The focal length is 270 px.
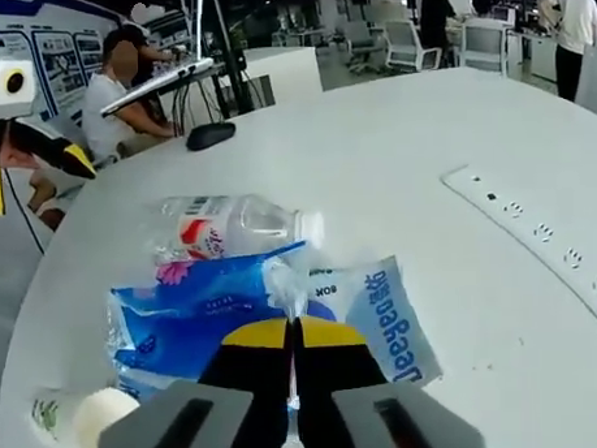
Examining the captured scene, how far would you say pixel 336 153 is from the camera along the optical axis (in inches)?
14.53

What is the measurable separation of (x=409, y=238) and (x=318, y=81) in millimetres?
1946

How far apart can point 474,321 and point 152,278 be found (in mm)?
280

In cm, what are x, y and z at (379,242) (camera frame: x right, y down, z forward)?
(7.0, 1.7, 23.1)

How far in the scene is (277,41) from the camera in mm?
4512

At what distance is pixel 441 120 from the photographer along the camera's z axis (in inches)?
15.60

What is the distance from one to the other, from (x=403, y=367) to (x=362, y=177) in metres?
0.227

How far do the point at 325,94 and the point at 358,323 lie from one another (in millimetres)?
580

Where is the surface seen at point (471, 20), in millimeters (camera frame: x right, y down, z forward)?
(1598, -1739, 1566)

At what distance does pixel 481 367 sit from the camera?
12.8 cm

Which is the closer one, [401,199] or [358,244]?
[358,244]

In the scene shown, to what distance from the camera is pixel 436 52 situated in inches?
87.48

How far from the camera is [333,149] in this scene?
1.241 feet

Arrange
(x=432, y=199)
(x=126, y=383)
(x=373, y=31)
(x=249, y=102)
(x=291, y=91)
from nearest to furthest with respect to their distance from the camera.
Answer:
(x=126, y=383)
(x=432, y=199)
(x=249, y=102)
(x=291, y=91)
(x=373, y=31)

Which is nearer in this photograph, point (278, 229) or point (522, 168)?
point (278, 229)

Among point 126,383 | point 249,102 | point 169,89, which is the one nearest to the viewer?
point 126,383

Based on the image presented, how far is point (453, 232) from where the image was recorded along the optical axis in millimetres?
219

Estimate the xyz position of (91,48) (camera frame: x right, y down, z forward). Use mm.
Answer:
(-2968, -2407, 2467)

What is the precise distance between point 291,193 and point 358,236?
0.105 m

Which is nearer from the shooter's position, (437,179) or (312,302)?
(312,302)

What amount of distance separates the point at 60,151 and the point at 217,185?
8.40 inches

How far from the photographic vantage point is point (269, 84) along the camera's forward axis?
5.744 feet

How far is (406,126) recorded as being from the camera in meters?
0.397
